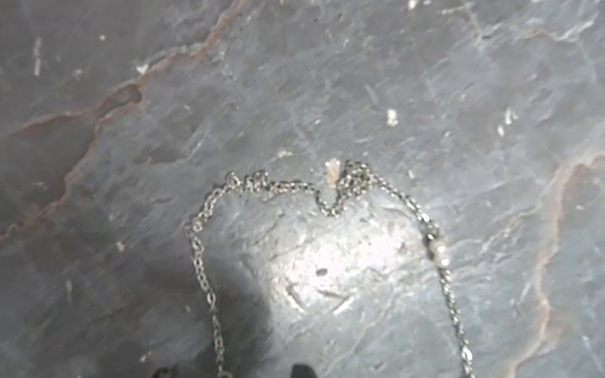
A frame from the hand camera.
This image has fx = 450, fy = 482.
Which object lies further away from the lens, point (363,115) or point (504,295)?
Point (504,295).

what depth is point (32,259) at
Around 90 millimetres.

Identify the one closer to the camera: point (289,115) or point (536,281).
Point (289,115).

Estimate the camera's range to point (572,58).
Around 124 millimetres.

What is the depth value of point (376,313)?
Around 119 millimetres.

